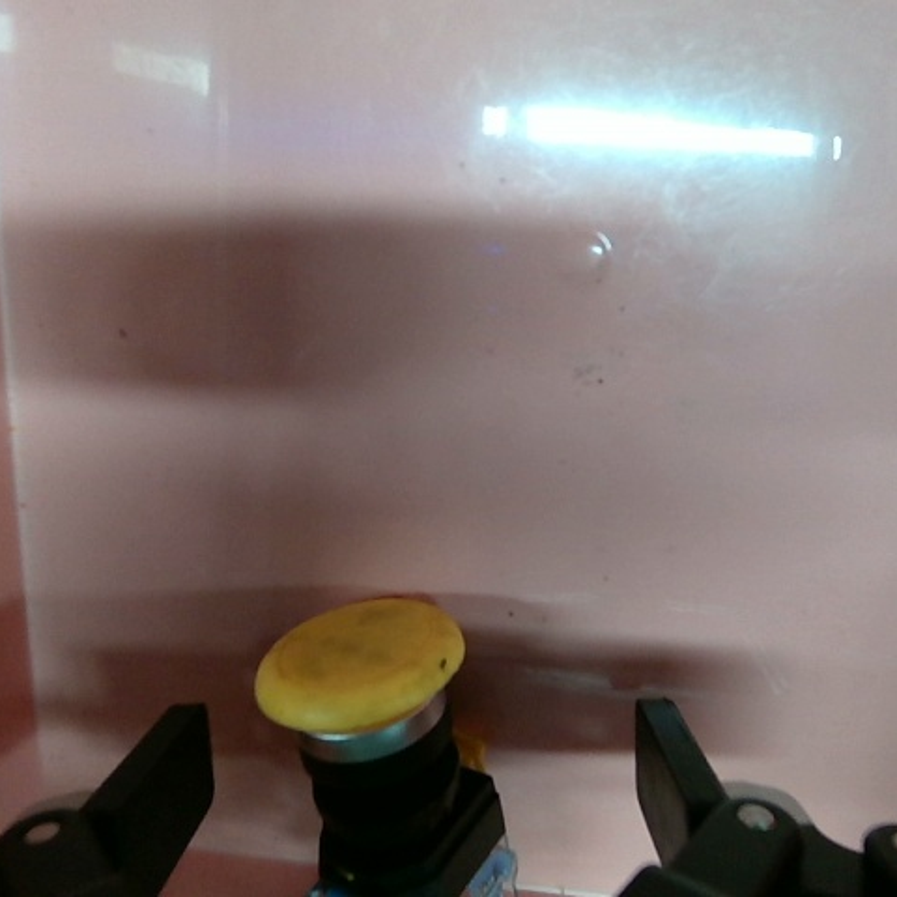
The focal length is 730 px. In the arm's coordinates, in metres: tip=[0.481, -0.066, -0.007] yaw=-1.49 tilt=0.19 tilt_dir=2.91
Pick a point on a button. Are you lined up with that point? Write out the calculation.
Button: at (367, 731)
Going straight down, the gripper lands at: (423, 714)
Gap right in the picture: about -0.005 m
Gap up in the picture: about 0.023 m, after correcting for the viewing angle (in raw pixels, the point is below the landing spot)
Picture right, in the arm's axes = (cos(yaw), sin(yaw)) = (cos(-1.49), sin(-1.49)) = (0.081, -0.997)
Picture up, in the arm's axes = (-sin(yaw), cos(yaw)) = (0.997, 0.081)
Move = gap right * picture right + gap up * picture up = -0.005 * (0.081, -0.997) + 0.023 * (0.997, 0.081) = (0.023, 0.007) m
Goal = tip + move = (0.481, -0.066) + (0.023, 0.007) = (0.504, -0.059) m
Length of the move = sqrt(0.023^2 + 0.007^2) = 0.024 m
Lined up (within 0.02 m)? 0.024 >= 0.02, so no
